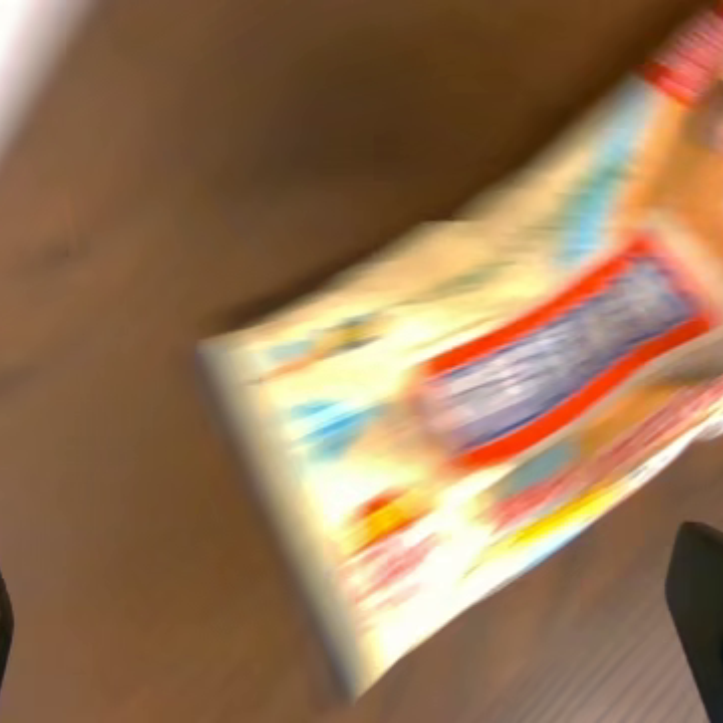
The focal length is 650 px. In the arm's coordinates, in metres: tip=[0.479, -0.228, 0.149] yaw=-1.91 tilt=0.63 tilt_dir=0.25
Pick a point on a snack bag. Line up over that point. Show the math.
Snack bag: at (468, 394)
Spot straight below the gripper: (482, 487)
Offset right in the picture ≈ -0.005 m
Offset up in the picture ≈ 0.034 m
Picture right, in the arm's axes = (cos(yaw), sin(yaw)) = (cos(-1.91), sin(-1.91)) = (-0.333, -0.943)
Picture up, in the arm's axes = (-sin(yaw), cos(yaw)) = (0.943, -0.333)
Move = offset right × picture right + offset up × picture up = -0.005 × (-0.333, -0.943) + 0.034 × (0.943, -0.333) = (0.034, -0.007) m
Target = tip + move = (0.479, -0.228) + (0.034, -0.007) = (0.513, -0.235) m
Length of the move = √(0.034² + (-0.007)²) = 0.035 m
Lined up to begin with (within 0.02 m)? 0.035 ≥ 0.02, so no
